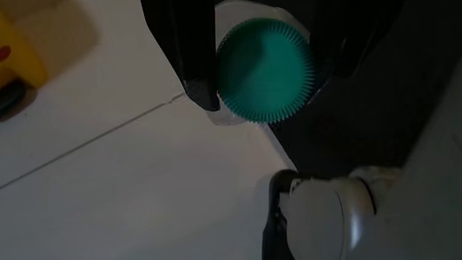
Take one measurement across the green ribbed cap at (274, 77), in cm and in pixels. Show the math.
Real size: about 2.9 cm
Edge pixels: (231, 28), (301, 108)
Size in pixels = sqrt((301 - 231)^2 + (108 - 28)^2) = 106 px
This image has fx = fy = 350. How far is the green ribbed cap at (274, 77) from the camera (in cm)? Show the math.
Distance = focal length * real size / size in pixels = 350 * 2.9 / 106 = 9.6 cm
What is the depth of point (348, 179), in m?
0.258
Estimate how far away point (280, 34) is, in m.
0.092
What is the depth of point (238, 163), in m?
0.598
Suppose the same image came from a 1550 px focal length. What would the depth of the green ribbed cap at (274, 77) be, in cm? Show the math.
Distance = focal length * real size / size in pixels = 1550 * 2.9 / 106 = 42.4 cm
